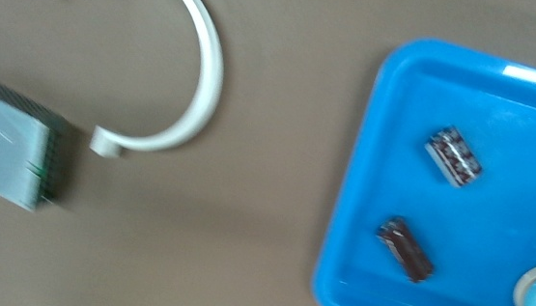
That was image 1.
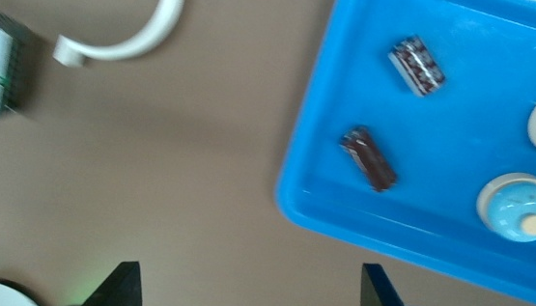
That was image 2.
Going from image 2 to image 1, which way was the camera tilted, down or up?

up

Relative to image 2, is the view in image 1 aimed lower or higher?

higher

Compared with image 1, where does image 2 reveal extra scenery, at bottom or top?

bottom

